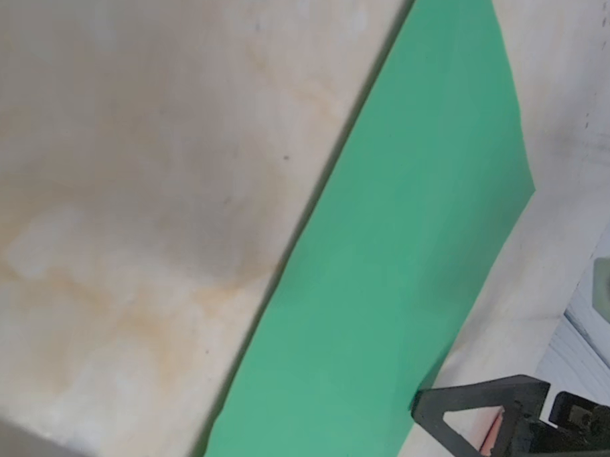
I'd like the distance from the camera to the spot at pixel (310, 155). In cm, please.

10.5 cm or so.

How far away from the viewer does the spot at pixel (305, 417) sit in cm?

The spot at pixel (305, 417) sits about 15.5 cm away.

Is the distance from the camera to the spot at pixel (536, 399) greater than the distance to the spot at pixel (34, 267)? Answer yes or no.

Yes.

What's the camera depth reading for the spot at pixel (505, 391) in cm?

25.3 cm, roughly.

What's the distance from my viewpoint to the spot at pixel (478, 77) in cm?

Its depth is about 16.4 cm.

